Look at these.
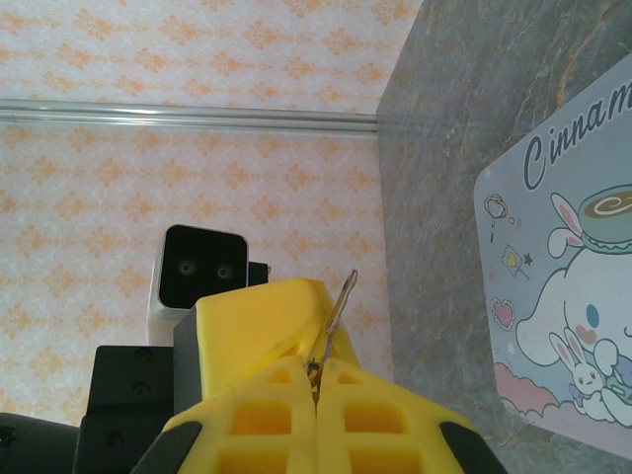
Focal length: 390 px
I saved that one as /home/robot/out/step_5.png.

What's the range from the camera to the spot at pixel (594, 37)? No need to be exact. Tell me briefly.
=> Estimated at 231 millimeters.
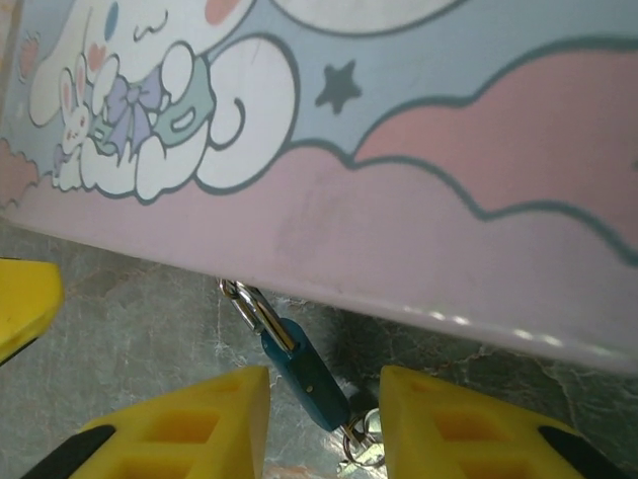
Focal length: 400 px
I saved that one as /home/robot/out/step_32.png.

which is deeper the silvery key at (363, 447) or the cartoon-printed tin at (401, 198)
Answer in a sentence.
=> The silvery key sits farther back.
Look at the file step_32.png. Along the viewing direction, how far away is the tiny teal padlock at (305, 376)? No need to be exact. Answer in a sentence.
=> That's 97 millimeters.
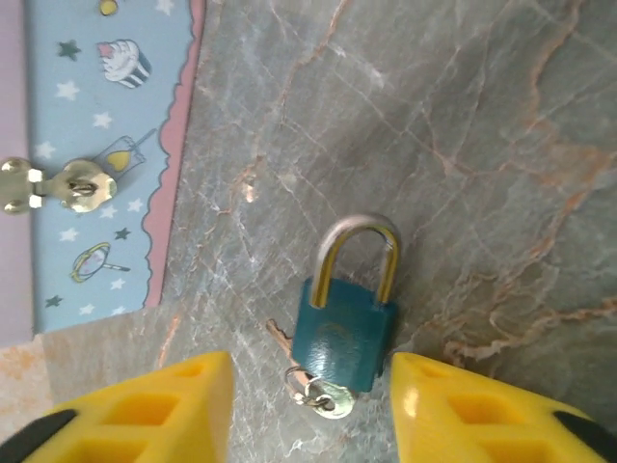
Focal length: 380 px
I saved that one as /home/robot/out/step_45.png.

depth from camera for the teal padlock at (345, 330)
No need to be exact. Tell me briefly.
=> About 95 millimeters.
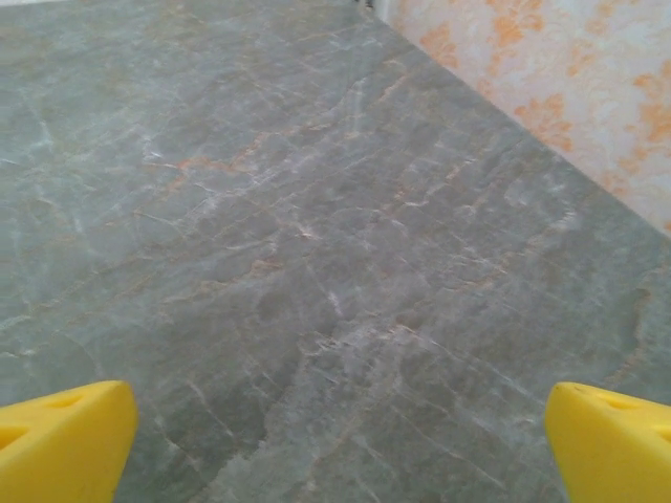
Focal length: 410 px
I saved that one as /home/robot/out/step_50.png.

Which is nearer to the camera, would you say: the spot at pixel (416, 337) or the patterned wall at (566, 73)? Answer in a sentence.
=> The spot at pixel (416, 337) is closer to the camera.
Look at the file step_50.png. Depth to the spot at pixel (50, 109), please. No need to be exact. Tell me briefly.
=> Looks like 248 millimeters.
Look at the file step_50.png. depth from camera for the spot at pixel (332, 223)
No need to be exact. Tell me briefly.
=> Around 201 millimeters.
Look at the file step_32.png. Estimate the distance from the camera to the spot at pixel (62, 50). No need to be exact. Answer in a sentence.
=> I'd say 96 millimeters.
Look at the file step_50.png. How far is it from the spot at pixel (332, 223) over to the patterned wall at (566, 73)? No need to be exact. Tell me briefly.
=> Looks like 219 millimeters.
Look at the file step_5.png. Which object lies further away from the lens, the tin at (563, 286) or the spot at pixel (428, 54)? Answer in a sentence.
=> That's the spot at pixel (428, 54).
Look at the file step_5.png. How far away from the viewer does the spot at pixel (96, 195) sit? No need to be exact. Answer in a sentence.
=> It's 741 millimeters away.
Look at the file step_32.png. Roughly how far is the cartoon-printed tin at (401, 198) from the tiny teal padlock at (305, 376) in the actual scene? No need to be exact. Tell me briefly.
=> Close to 74 millimeters.
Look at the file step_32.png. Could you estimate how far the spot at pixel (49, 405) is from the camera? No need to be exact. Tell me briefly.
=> Roughly 252 millimeters from the viewpoint.
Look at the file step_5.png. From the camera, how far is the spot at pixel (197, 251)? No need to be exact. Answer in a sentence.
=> The spot at pixel (197, 251) sits about 187 millimeters away.
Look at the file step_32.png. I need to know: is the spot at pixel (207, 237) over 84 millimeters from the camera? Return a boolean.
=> False
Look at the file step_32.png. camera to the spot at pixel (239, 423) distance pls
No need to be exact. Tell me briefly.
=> Roughly 67 millimeters from the viewpoint.
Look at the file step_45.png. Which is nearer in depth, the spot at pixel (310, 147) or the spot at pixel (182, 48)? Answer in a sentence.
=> The spot at pixel (310, 147) is nearer the lens.
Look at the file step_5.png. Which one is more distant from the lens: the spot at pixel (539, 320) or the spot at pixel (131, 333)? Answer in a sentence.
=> The farther one is the spot at pixel (131, 333).
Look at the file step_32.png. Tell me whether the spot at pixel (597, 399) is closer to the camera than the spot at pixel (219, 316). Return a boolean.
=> True
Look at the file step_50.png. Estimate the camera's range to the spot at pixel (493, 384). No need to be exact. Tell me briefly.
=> Looks like 153 millimeters.
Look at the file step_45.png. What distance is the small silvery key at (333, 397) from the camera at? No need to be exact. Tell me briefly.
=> 107 millimeters.
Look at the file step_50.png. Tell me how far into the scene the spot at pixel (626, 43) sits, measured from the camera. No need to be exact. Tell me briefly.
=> Roughly 250 millimeters.
